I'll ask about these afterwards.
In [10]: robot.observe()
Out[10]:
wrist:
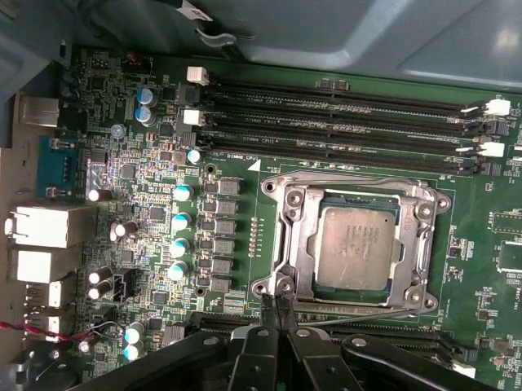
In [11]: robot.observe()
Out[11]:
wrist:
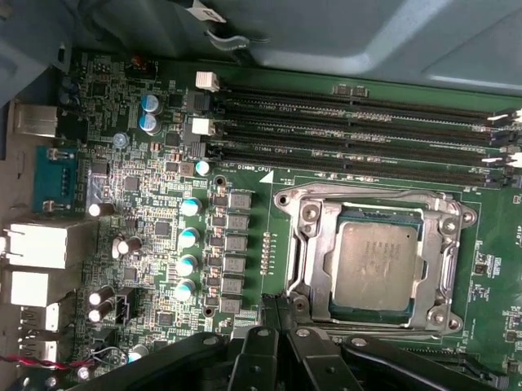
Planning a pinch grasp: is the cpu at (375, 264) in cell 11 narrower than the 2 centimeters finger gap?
no
